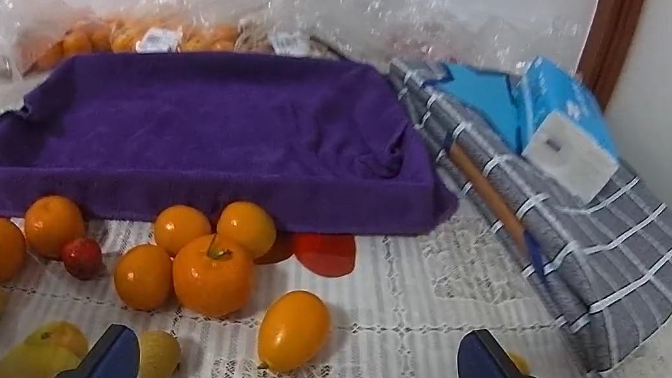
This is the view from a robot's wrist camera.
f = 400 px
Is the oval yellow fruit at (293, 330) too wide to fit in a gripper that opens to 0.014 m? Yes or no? yes
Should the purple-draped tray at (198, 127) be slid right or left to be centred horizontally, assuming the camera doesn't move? right
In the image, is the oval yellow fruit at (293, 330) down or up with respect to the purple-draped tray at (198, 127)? down
